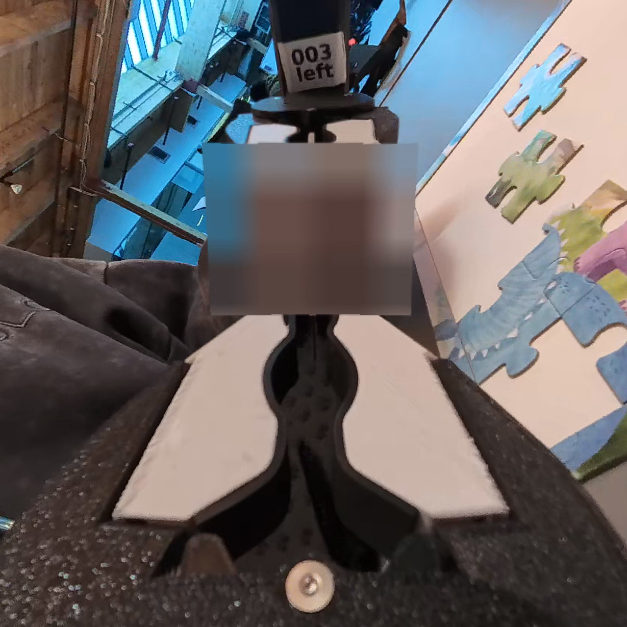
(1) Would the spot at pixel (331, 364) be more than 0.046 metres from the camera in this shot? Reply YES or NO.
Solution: YES.
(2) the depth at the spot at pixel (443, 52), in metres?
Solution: 0.516 metres.
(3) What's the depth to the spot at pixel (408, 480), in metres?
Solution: 0.068 metres.
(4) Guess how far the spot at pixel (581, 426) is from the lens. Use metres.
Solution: 0.138 metres.
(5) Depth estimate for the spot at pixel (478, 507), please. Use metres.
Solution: 0.063 metres.
